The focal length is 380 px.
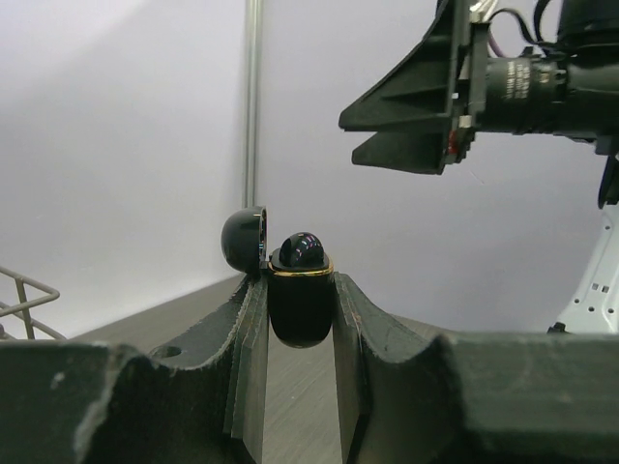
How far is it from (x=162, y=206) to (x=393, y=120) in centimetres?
70.7

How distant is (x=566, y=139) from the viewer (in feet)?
2.223

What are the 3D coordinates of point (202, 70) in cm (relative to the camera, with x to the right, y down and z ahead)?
(-25.3, -38.4, 88.4)

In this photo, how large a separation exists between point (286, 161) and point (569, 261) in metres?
0.673

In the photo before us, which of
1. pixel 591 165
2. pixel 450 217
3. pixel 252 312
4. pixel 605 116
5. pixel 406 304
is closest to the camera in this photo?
pixel 252 312

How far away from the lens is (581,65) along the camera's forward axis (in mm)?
262

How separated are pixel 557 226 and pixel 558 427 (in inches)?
31.92

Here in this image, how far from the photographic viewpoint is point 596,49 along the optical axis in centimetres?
26.2

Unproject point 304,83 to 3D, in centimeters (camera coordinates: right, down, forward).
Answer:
(-1.6, -37.5, 94.4)

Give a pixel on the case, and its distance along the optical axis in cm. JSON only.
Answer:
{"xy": [300, 311], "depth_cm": 13.7}

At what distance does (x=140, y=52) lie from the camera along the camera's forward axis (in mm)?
748

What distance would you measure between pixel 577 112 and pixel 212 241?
0.872 meters

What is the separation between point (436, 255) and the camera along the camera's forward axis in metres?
0.832

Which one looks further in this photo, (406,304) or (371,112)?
(406,304)

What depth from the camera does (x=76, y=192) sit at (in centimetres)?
69.4

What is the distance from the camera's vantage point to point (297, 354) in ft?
2.150

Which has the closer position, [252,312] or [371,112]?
[252,312]

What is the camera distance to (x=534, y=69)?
0.879ft
